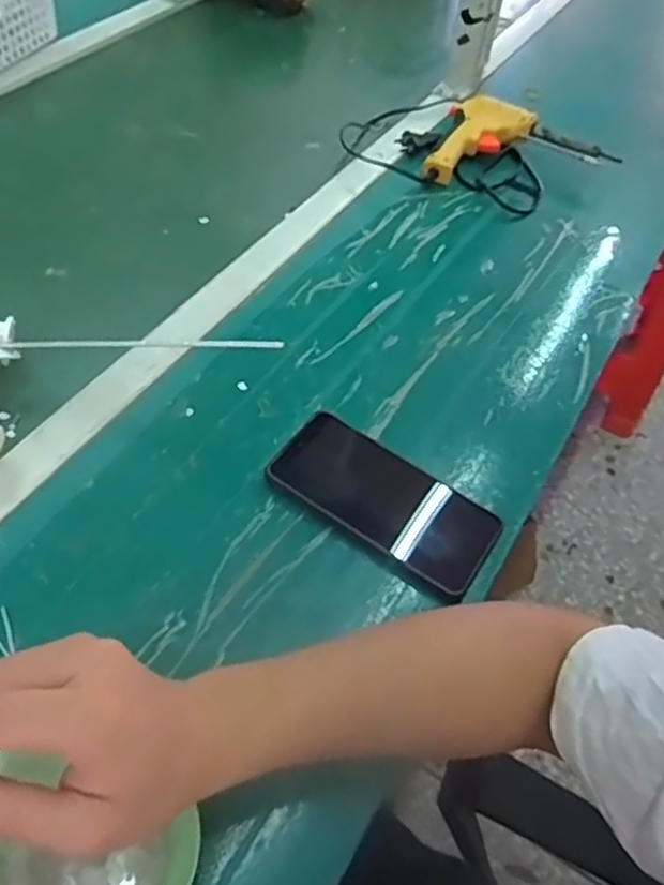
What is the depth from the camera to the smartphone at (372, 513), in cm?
50.2
